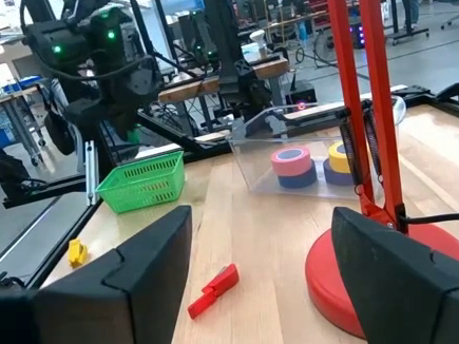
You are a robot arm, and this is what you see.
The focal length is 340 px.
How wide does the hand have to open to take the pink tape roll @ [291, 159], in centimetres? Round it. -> Maybe 6 centimetres.
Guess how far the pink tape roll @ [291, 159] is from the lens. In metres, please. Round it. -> Roughly 0.48 metres.
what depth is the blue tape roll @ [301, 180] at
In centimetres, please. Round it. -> 49 centimetres from the camera.
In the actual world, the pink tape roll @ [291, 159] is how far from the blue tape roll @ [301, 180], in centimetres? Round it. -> 4 centimetres or so.
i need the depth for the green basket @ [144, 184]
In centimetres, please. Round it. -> 60 centimetres.
